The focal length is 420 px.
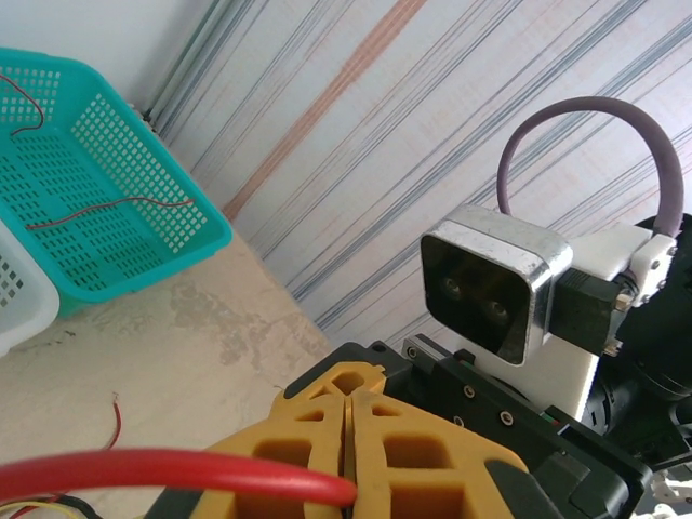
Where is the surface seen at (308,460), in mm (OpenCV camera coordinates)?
(-6, 35, 71)

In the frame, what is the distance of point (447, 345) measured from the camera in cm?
78.3

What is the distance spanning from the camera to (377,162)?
0.735 meters

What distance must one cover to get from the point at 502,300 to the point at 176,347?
1.709ft

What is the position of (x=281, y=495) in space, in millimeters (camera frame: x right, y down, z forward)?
(-8, 33, 57)

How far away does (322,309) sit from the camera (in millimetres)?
858

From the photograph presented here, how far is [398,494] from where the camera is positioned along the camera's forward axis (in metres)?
0.058

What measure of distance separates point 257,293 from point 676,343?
63.4 cm

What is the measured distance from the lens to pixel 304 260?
843 mm

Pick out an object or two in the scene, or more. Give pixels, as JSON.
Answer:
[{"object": "red cable", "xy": [163, 471]}]

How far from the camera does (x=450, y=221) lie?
0.142m

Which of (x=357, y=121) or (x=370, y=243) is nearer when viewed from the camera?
(x=357, y=121)

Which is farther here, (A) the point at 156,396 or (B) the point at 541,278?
(A) the point at 156,396

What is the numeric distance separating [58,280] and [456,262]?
39.8cm

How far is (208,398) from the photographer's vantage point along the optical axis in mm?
547

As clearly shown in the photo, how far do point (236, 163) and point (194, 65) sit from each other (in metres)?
0.198

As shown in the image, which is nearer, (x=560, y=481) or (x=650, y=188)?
(x=560, y=481)

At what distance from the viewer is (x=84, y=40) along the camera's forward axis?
27.37 inches
